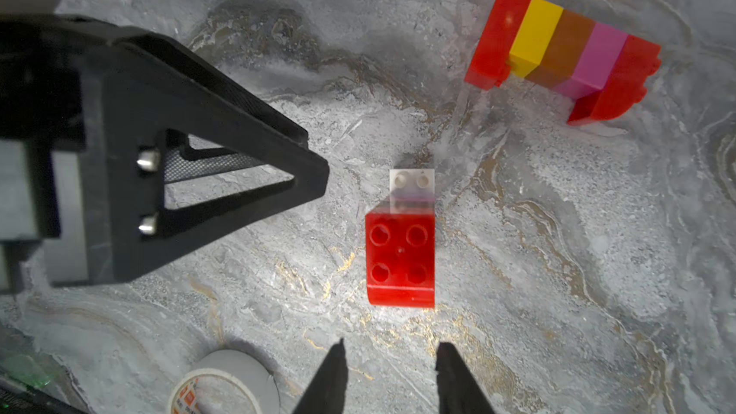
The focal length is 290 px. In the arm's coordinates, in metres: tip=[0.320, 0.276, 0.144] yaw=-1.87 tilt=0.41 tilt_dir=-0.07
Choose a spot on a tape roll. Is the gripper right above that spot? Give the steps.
Tape roll: at (243, 368)
Spot straight below the gripper: (406, 300)
Error right in the picture: about -0.141 m
Error up in the picture: about -0.095 m
Picture right, in the arm's axes = (cos(yaw), sin(yaw)) = (cos(-1.87), sin(-1.87)) = (-0.295, -0.956)
Picture up, in the arm's axes = (-sin(yaw), cos(yaw)) = (0.956, -0.295)
Move = error right * picture right + error up * picture up = -0.141 * (-0.295, -0.956) + (-0.095) * (0.956, -0.295) = (-0.049, 0.163) m
Goal = tip + move = (0.320, 0.276) + (-0.049, 0.163) = (0.271, 0.439) m
Length of the move = sqrt((-0.049)^2 + 0.163^2) = 0.170 m
Lined up (within 0.02 m)? 0.170 >= 0.02, so no
